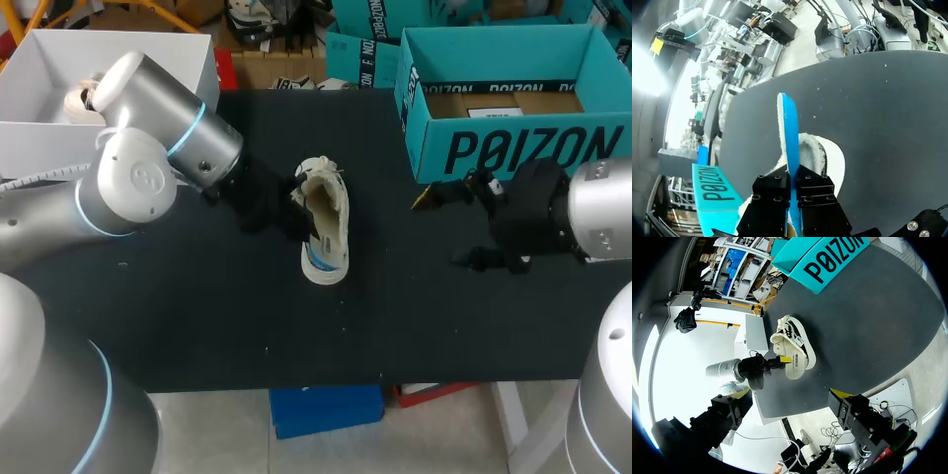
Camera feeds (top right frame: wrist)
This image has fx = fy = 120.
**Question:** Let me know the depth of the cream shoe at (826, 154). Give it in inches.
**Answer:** 4.7

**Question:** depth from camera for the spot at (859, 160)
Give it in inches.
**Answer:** 5.0

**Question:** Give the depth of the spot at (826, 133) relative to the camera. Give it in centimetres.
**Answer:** 17.4

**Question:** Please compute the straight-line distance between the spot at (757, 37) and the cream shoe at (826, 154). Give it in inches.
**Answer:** 178.0

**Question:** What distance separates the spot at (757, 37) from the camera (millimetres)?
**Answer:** 3396

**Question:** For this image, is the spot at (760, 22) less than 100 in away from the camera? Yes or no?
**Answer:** Yes.

